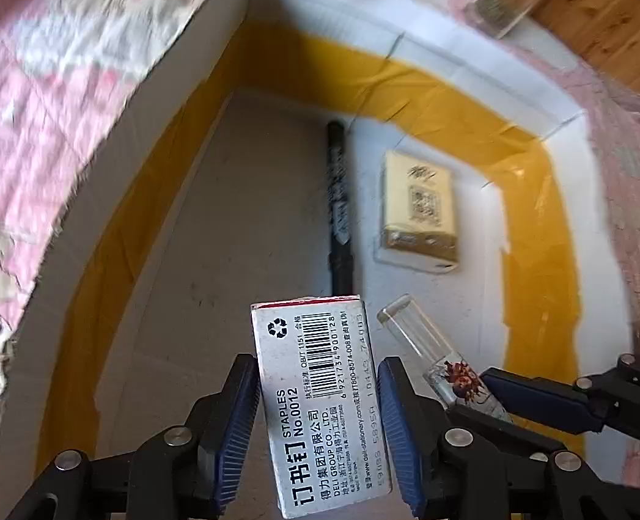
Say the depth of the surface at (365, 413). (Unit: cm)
10.5 centimeters
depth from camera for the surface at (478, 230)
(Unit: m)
0.258 meters
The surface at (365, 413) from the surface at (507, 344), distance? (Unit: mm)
147 millimeters
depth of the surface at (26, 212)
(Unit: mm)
173 millimeters
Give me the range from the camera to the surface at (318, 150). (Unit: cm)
23.9 centimeters
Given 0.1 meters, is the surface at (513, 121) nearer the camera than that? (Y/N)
N
